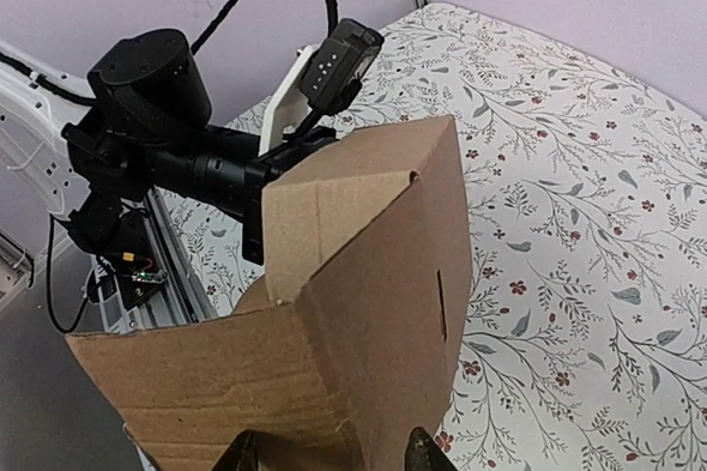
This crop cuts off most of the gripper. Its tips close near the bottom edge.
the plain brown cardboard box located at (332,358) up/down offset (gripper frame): up: 3 cm
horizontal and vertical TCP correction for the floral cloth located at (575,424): right: 22 cm and down: 18 cm
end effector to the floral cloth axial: 13 cm
